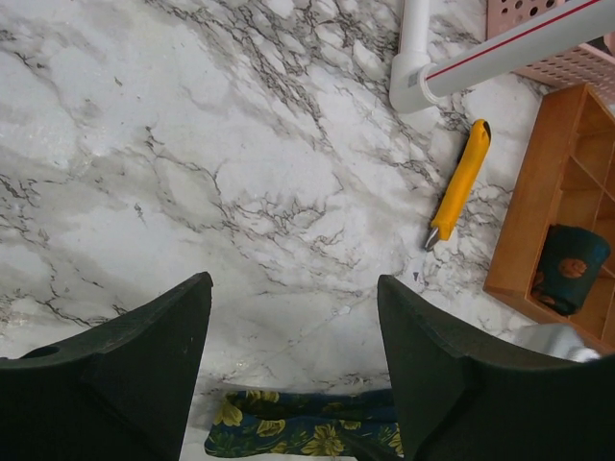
fingertips to the pipe seen at [575, 23], forward component along the tool axis only? -> 14.1 centimetres.
how much left or right till im lined up with the pink basket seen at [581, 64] -> 29.6 centimetres to the right.
I need the distance from the fingertips to the orange-yellow utility knife. -> 27.4 centimetres.
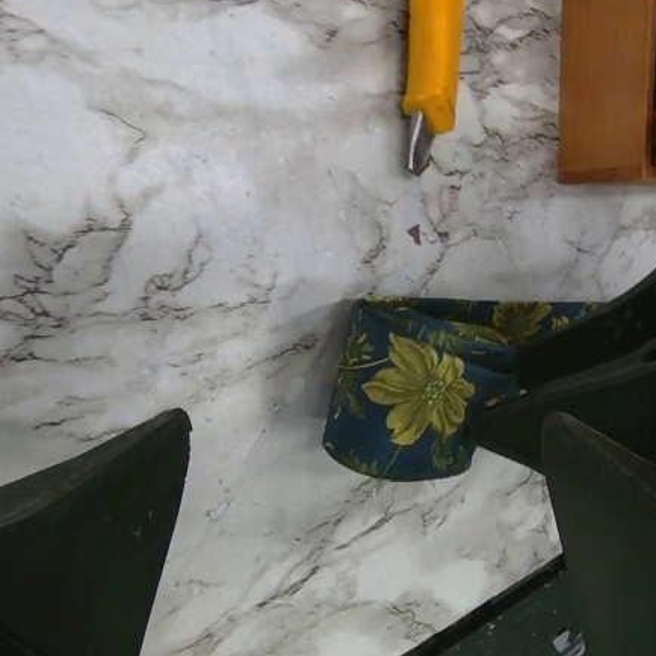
fingertips to the orange-yellow utility knife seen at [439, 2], forward component along the tool axis only? -> 16.6 centimetres.
how much left or right till im lined up with the orange-yellow utility knife -> 2.5 centimetres to the right.
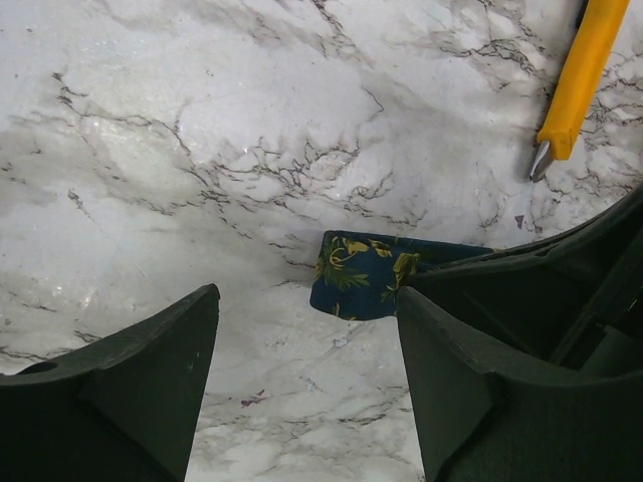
fingertips to the orange-yellow utility knife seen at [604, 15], forward component along the tool axis only? -> 17.1 centimetres.
how much left or right till im lined up with the orange-yellow utility knife -> 17.2 centimetres to the right.
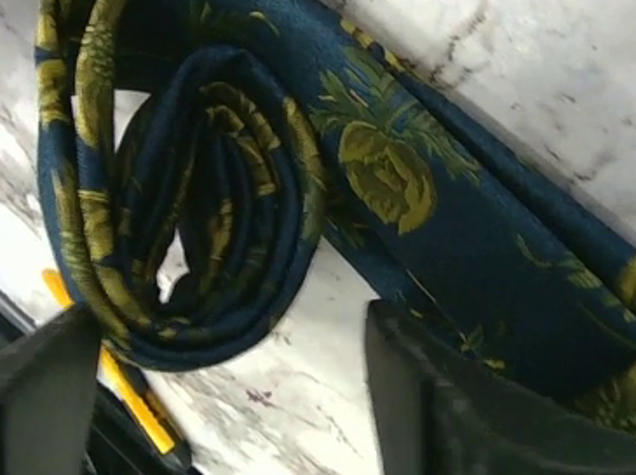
fingertips to the orange-yellow utility knife, forward component along the tool axis only? -> 5.1 centimetres.
how much left or right till im lined up with the orange-yellow utility knife -> 4.9 centimetres to the left.
